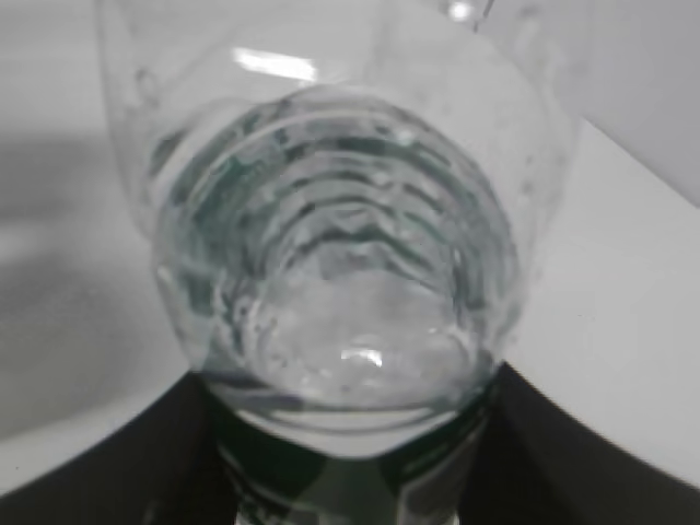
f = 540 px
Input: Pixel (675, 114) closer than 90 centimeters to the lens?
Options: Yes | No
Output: Yes
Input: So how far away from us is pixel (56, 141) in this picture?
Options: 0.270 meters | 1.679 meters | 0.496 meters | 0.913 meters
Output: 0.270 meters
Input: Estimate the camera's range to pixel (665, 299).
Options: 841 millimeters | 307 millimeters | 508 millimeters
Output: 307 millimeters
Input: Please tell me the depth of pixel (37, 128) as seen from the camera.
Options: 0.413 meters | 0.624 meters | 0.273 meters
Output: 0.273 meters
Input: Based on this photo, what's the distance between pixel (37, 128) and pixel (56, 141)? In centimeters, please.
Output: 1.3 centimeters
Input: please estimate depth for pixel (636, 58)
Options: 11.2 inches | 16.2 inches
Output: 16.2 inches
